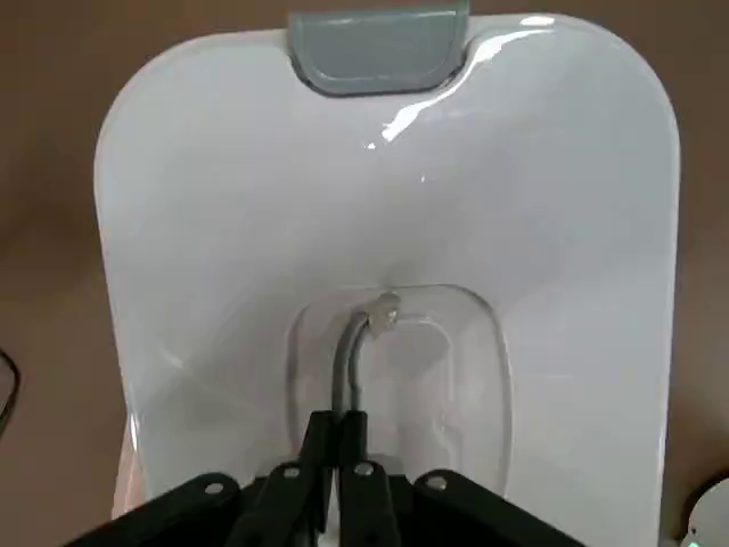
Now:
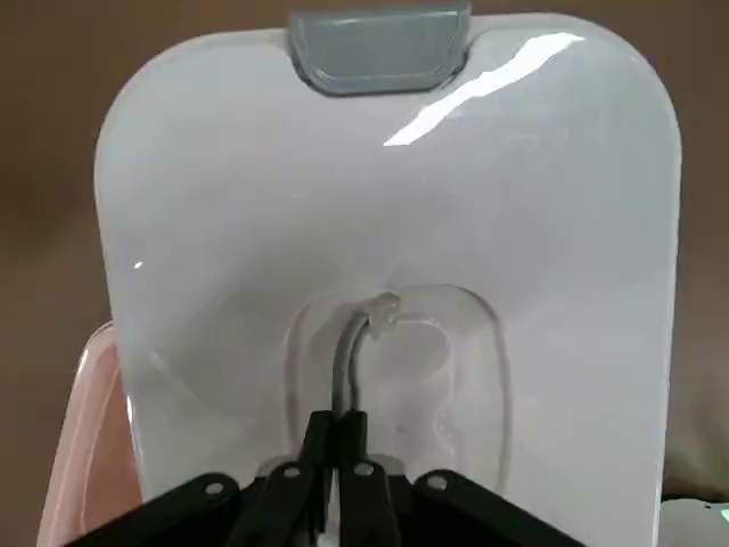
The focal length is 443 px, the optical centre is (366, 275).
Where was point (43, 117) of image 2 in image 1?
[79, 147]
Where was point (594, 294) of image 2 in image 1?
[655, 234]
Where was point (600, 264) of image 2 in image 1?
[659, 203]
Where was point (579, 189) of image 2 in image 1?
[629, 129]
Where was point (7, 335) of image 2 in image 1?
[59, 362]
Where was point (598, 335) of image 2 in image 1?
[665, 276]
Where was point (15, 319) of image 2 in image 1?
[65, 345]
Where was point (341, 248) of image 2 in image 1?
[398, 213]
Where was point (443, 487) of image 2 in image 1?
on the gripper
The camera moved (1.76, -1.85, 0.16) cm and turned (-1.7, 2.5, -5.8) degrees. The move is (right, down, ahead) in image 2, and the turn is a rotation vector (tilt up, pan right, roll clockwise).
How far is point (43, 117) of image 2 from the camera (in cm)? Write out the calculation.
Same point in image 1: (79, 147)
Lens distortion: small
Without the rotation = (79, 147) rotated by (1.7, -2.5, 5.8) degrees = (63, 98)
Disparity in x = 63 − 43 = 20 px
Pixels from centre = 63 − 366 = -303 px
Depth = (focal length × move right − pixels from centre × move ahead) ÷ disparity = (443 × 1.76 − (-303) × 0.16) ÷ 20 = (779.68 − (-48.48)) ÷ 20 = 828.16 ÷ 20 = 41.4 cm
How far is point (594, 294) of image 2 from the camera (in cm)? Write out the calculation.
Same point in image 1: (655, 234)
Lens distortion: small
Without the rotation = (655, 234) rotated by (1.7, -2.5, 5.8) degrees = (632, 250)
Disparity in y = 250 − 294 = -44 px
Pixels from centre = 250 − 275 = -25 px
Depth = (focal length × move down − pixels from centre × move ahead) ÷ disparity = (443 × (-1.85) − (-25) × 0.16) ÷ (-44) = (-819.55 − (-4)) ÷ (-44) = -815.55 ÷ (-44) = 18.5 cm
